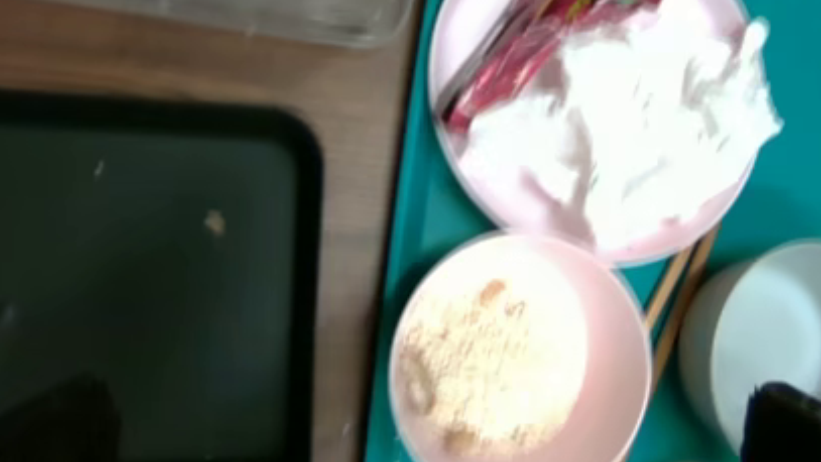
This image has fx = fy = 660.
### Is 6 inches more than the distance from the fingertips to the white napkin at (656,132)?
no

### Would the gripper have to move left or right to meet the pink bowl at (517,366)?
right

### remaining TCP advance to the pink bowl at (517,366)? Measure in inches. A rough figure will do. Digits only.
7

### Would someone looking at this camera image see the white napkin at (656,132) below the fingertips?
no

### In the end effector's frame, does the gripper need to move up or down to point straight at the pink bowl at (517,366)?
down

